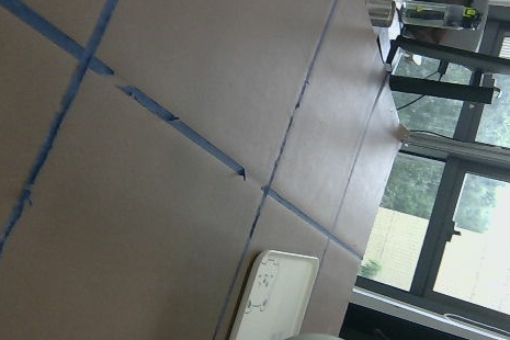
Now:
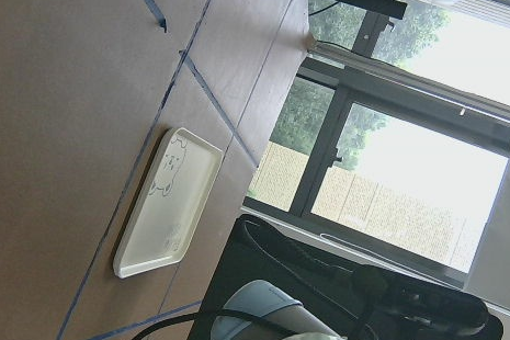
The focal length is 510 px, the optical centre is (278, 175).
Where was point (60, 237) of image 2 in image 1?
out of view
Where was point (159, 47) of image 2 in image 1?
[241, 192]
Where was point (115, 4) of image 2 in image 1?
[197, 174]
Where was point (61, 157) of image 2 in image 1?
[161, 304]
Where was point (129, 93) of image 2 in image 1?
[218, 236]
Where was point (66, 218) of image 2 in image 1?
out of view
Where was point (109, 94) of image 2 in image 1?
[199, 243]
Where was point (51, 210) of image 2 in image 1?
out of view
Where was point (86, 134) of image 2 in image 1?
[181, 280]
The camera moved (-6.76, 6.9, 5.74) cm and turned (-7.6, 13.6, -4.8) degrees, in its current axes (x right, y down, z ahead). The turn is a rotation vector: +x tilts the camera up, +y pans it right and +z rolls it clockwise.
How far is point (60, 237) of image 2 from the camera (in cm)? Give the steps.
Same point in image 1: out of view, so can't triangulate
Depth by eye ≈ 52.3 cm
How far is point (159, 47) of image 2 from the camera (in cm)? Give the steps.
Same point in image 1: (241, 192)
Lens distortion: small
With the camera's turn undone = (241, 192) rotated by (7.6, -13.6, 4.8) degrees = (116, 115)
Disparity in y = 115 - 47 = 68 px
Pixels from centre = 115 - 175 = -60 px
Depth = (focal length × move down - pixels from centre × move ahead) / disparity = (510 × 6.9 - (-60) × 5.74) / 68 = (3519 - (-344.4)) / 68 = 3863.4 / 68 = 56.8 cm
